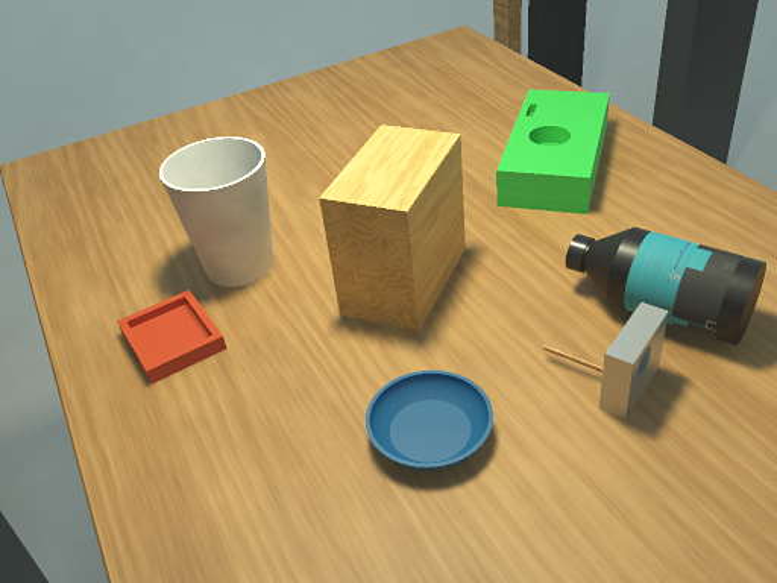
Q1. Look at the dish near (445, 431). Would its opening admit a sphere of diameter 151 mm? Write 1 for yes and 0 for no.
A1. 0

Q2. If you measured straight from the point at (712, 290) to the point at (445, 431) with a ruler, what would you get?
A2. ~217 mm.

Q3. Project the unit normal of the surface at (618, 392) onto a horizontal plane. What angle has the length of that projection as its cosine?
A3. ~0 degrees.

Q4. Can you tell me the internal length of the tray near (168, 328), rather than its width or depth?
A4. ~63 mm.

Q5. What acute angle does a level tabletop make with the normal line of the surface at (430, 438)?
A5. ~90 degrees.

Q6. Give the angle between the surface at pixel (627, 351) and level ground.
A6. ~0 degrees.

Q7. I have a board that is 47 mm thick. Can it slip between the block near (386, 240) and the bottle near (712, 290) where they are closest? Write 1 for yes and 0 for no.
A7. 1

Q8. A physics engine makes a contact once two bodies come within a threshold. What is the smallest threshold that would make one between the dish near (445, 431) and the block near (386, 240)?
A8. ~62 mm.

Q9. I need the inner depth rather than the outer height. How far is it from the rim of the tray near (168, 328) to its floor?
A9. ~8 mm.

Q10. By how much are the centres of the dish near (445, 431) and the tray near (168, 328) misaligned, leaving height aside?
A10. ~242 mm.

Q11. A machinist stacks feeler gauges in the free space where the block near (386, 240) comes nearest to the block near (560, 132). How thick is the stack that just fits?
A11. ~74 mm.

